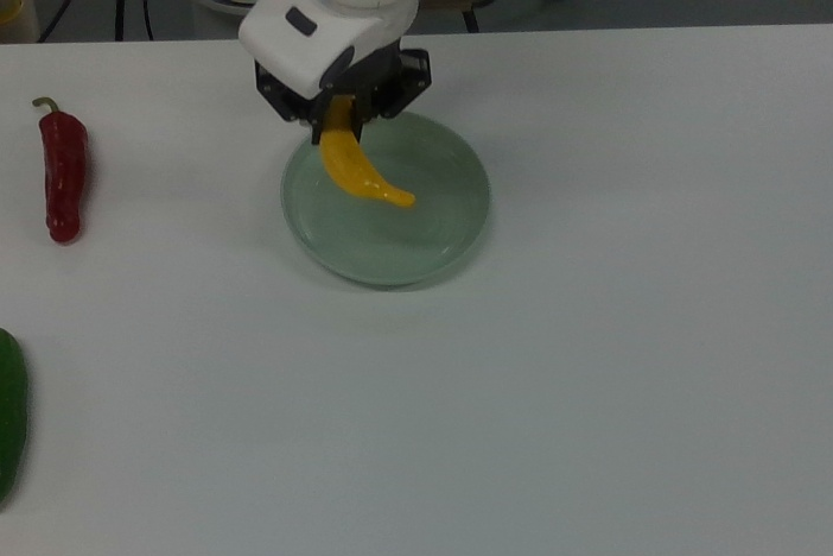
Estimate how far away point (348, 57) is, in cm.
69.2
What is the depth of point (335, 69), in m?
0.692
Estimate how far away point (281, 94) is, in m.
0.813
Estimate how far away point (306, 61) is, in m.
0.674
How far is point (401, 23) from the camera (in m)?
0.700
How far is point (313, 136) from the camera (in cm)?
87.8
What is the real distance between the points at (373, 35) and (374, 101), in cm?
16.4
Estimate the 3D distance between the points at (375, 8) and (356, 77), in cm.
8.6
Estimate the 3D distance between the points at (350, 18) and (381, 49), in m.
0.061
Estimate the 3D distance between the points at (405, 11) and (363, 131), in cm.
19.9
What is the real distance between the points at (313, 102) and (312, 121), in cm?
3.7
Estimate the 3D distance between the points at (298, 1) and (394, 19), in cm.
6.4
